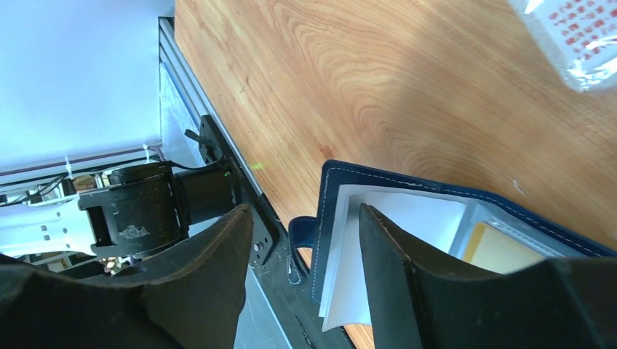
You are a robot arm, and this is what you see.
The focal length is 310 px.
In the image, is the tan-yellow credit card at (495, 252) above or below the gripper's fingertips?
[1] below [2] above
1
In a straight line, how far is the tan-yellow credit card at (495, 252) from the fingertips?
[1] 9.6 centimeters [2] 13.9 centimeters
1
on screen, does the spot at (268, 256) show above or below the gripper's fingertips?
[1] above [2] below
2
